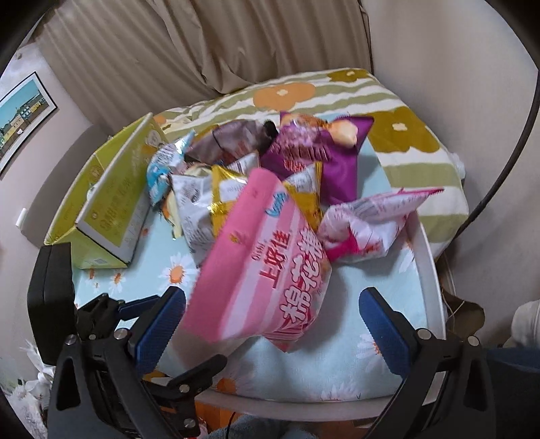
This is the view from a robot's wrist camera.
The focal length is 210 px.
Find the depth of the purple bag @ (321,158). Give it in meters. 0.21 m
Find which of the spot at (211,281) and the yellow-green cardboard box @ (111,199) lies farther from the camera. The yellow-green cardboard box @ (111,199)
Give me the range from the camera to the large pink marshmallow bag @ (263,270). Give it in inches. 4 in
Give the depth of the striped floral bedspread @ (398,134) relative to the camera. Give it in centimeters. 49 cm
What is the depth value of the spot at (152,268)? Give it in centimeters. 26 cm
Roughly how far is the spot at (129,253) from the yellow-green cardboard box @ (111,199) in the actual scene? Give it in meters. 0.09 m
